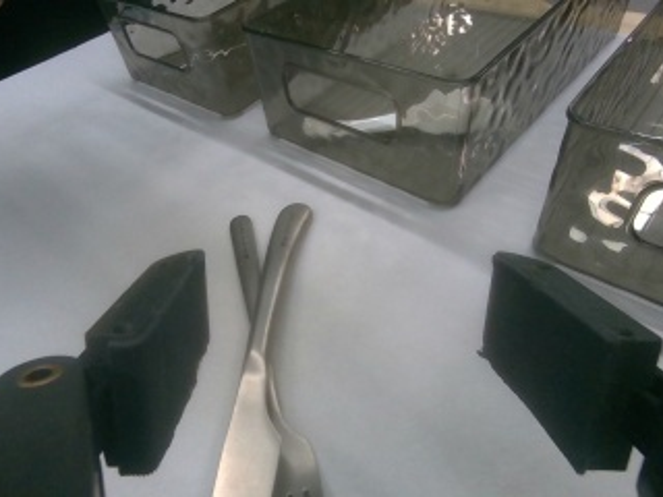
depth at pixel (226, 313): 22 centimeters
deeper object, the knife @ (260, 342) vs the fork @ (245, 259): the fork
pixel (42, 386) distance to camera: 6 centimeters
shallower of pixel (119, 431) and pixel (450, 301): pixel (119, 431)
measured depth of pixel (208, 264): 25 centimeters
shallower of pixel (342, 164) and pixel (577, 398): pixel (577, 398)
